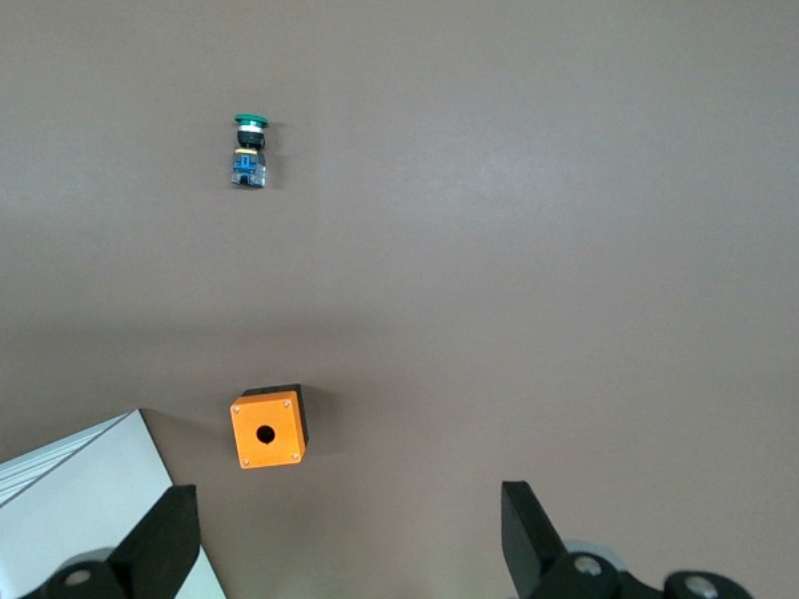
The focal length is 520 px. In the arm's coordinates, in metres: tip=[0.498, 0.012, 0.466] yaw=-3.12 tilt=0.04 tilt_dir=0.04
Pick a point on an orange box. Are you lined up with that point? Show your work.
Orange box: pixel (269, 423)
Spot straight below the gripper: (388, 306)
Offset right in the image ~ -0.136 m
Offset up in the image ~ -0.126 m
Image right, in the arm's axes = (cos(yaw), sin(yaw)) = (cos(-3.12), sin(-3.12)) = (-1.000, -0.022)
Image up, in the arm's axes = (-sin(yaw), cos(yaw)) = (0.022, -1.000)
Move = offset right * image right + offset up * image up = -0.136 * (-1.000, -0.022) + (-0.126) * (0.022, -1.000) = (0.133, 0.129) m
Target = tip + move = (0.498, 0.012) + (0.133, 0.129) = (0.631, 0.141) m
Length of the move = sqrt(0.133**2 + 0.129**2) = 0.185 m
Lined up (within 0.02 m)? 0.185 >= 0.02, so no
